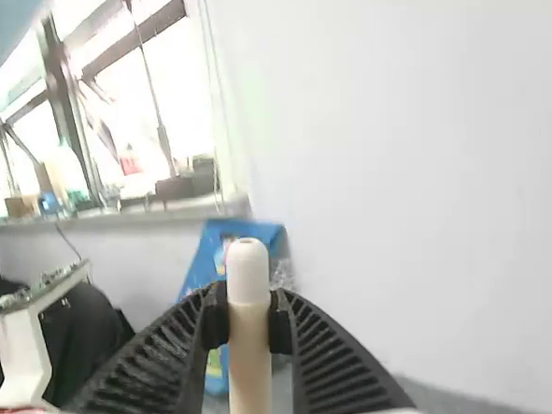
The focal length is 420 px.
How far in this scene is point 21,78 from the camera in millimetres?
1723

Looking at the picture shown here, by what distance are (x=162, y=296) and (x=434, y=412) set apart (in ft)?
2.304

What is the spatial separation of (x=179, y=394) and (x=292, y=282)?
0.624m

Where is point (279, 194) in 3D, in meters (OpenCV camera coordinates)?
(0.006, -0.020, 0.687)

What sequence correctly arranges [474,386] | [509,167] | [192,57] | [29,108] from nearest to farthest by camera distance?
[509,167], [474,386], [192,57], [29,108]

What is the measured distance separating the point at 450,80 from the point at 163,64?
0.726 metres

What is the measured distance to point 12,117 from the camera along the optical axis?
6.155ft

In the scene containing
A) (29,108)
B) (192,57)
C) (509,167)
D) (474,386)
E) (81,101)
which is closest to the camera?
(509,167)

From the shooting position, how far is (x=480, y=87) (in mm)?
459

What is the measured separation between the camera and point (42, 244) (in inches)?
62.54

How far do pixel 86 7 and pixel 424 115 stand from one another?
113.9 cm

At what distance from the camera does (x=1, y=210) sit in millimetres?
2012

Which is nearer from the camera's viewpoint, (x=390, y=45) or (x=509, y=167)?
(x=509, y=167)

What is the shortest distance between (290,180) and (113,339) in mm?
502

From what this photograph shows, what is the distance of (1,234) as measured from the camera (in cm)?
198.1

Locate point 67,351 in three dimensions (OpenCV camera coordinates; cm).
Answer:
(-41.7, 29.0, 84.6)

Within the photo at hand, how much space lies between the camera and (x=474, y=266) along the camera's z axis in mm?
495

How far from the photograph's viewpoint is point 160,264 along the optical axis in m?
1.009

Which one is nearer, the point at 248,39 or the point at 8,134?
the point at 248,39

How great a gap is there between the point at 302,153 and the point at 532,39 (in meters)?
0.321

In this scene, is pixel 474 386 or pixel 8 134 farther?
pixel 8 134

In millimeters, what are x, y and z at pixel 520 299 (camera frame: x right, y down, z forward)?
(272, 103, 466)

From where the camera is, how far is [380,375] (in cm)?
8.6
